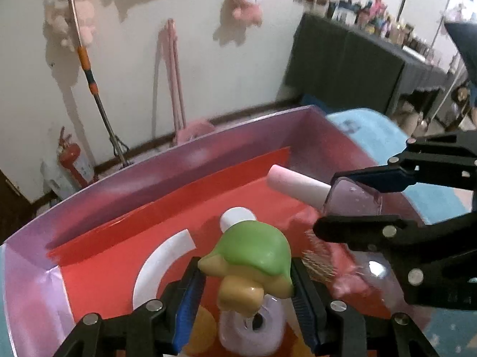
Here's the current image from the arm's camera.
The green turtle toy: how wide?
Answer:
About 1.4 inches.
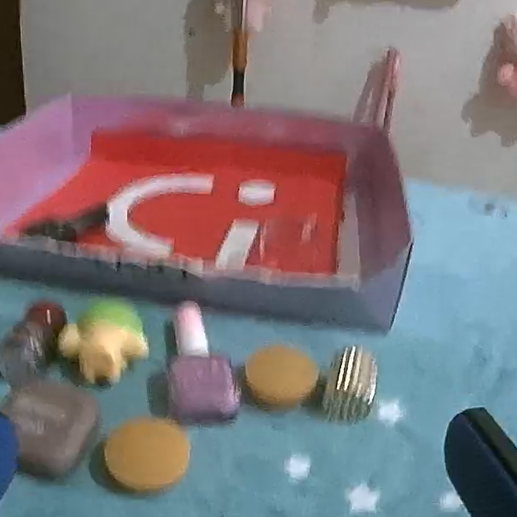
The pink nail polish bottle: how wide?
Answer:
About 1.2 inches.
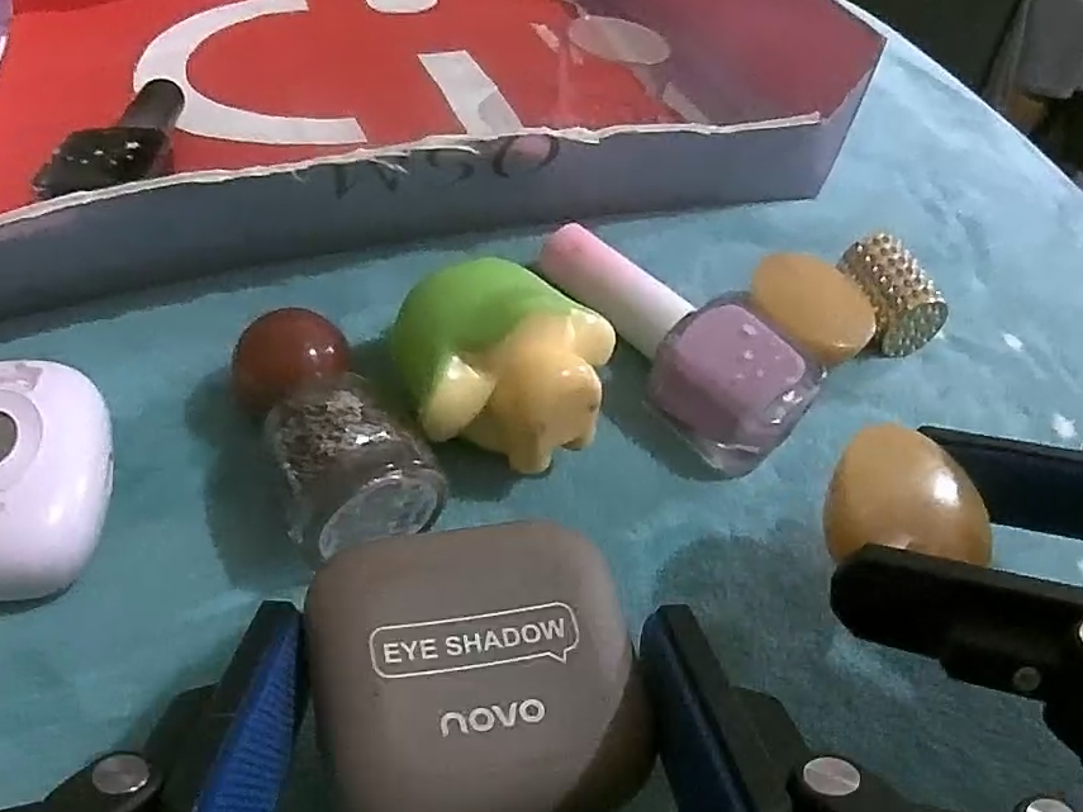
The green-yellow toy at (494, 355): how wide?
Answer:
About 1.8 inches.
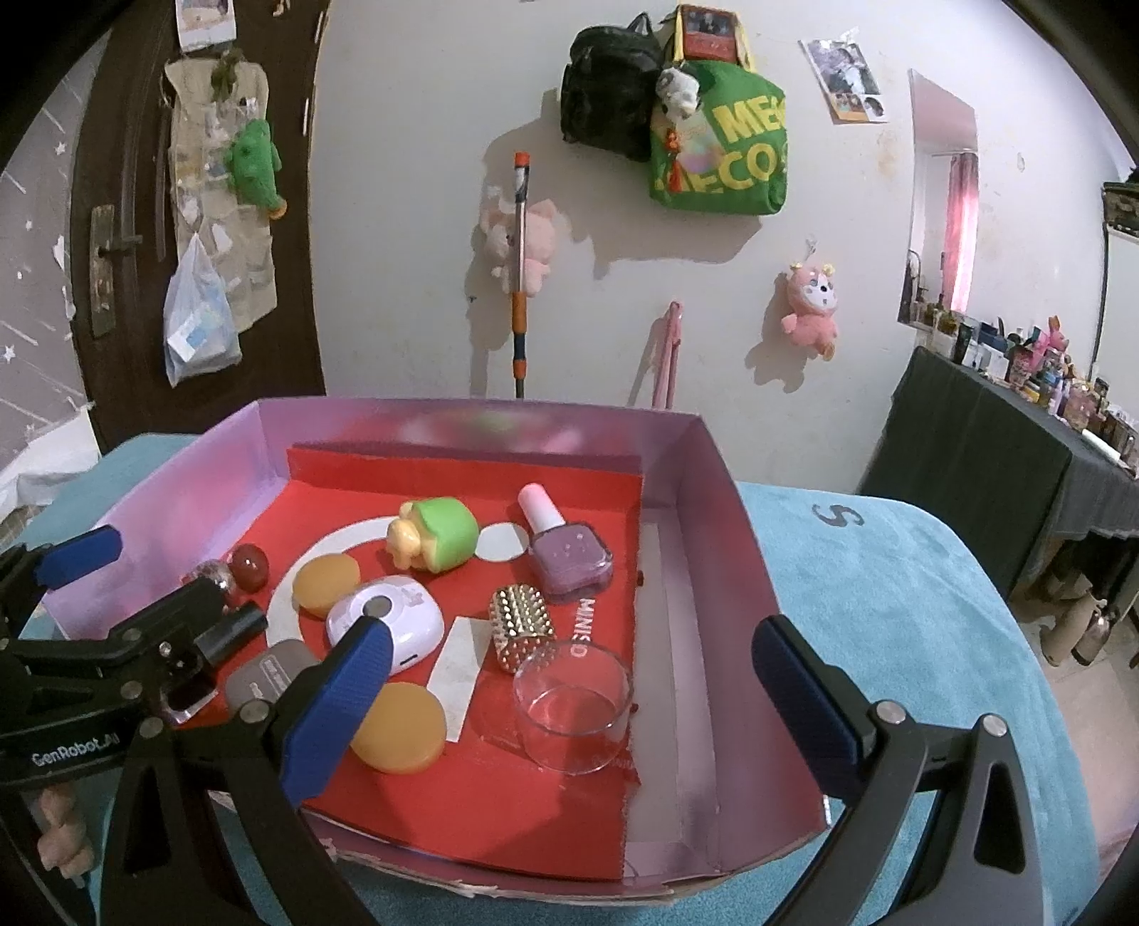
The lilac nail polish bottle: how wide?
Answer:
About 1.3 inches.
